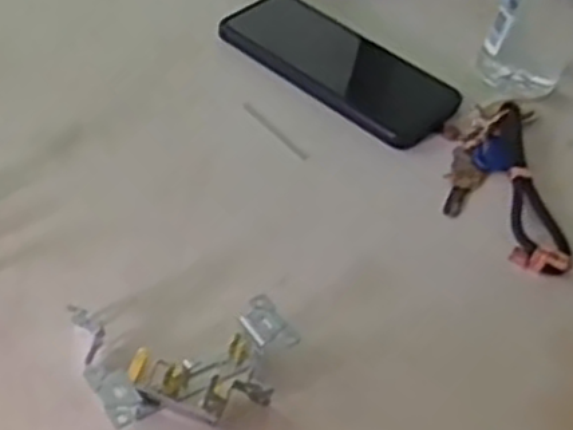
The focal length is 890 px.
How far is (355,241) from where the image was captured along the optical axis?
1.793ft

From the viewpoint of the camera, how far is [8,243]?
477 millimetres

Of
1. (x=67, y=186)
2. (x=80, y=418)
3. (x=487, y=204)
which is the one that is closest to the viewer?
(x=80, y=418)

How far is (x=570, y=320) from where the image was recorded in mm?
536

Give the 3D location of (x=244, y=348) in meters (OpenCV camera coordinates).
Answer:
(-0.022, 0.067, 0.455)

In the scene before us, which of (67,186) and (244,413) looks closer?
(244,413)

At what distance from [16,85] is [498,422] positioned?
1.171ft

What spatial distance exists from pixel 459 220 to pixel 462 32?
20.3 centimetres

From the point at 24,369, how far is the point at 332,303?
0.17 m

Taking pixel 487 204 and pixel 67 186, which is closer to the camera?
pixel 67 186

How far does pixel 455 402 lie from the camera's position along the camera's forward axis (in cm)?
48.0

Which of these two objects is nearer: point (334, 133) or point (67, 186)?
point (67, 186)

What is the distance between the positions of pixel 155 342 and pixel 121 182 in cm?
11.7

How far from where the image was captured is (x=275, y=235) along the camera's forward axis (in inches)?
20.89

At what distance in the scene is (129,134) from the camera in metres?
0.56

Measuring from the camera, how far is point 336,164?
57.9 centimetres

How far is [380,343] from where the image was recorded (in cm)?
49.4

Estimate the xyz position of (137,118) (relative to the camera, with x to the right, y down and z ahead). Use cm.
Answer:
(-9.7, -6.3, 57.1)

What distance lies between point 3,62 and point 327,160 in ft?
0.77

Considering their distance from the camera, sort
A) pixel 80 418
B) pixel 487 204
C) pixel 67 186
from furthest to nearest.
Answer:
pixel 487 204, pixel 67 186, pixel 80 418

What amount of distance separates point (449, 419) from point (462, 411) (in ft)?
0.04

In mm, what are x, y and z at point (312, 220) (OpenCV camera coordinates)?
(14, 3, 543)

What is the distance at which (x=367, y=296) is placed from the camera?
520 mm
